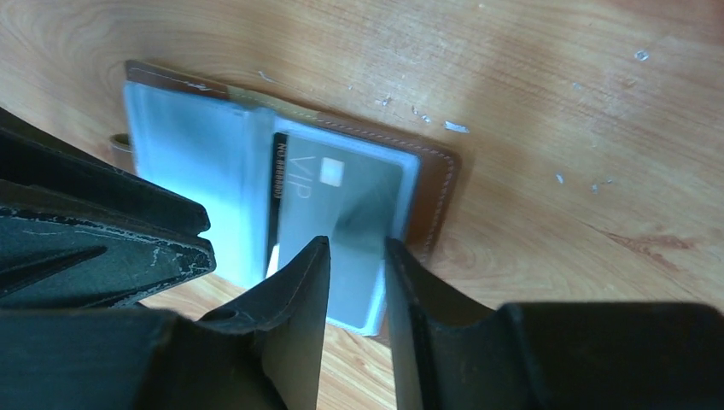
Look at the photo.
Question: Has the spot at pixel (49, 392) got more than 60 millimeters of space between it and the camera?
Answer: Nope

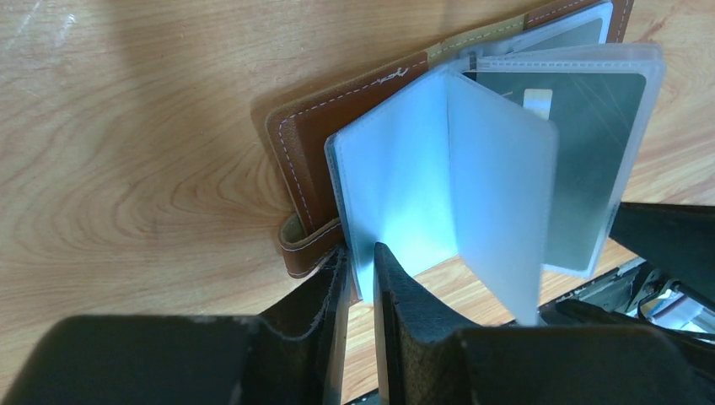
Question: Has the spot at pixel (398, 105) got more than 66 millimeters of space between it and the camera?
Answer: Yep

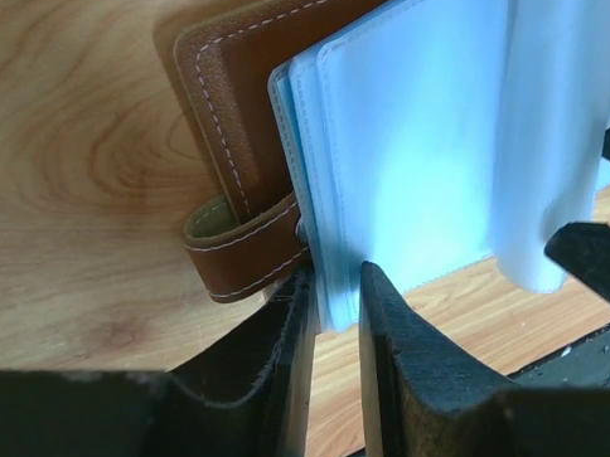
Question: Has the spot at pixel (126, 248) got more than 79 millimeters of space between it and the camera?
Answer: Yep

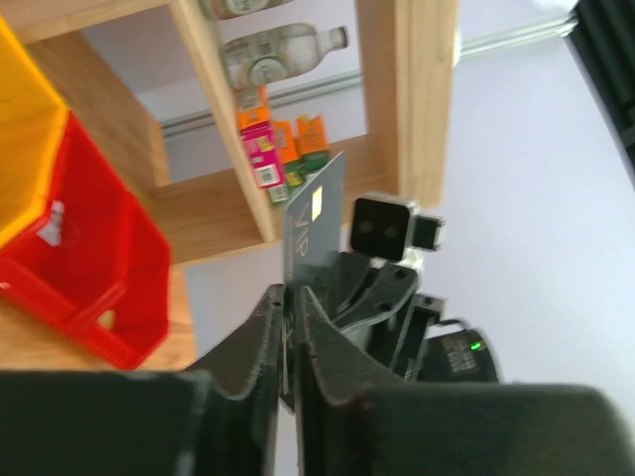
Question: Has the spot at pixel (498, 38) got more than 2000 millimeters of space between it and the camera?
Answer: Nope

